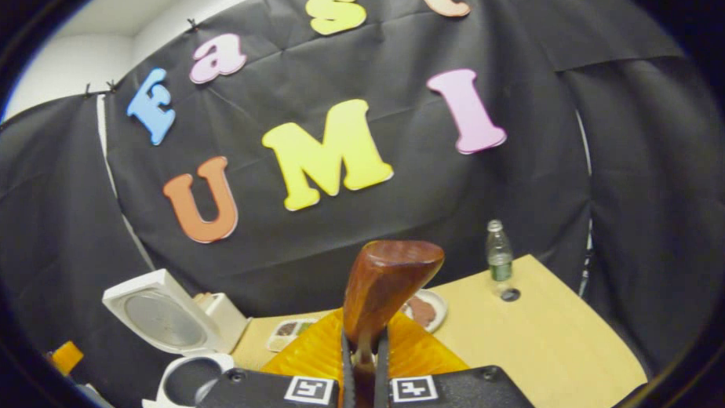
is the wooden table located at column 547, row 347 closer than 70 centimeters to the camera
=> yes
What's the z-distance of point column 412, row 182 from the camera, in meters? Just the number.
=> 0.735
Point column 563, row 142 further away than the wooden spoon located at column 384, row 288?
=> yes
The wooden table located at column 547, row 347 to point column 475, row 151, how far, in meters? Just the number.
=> 0.634
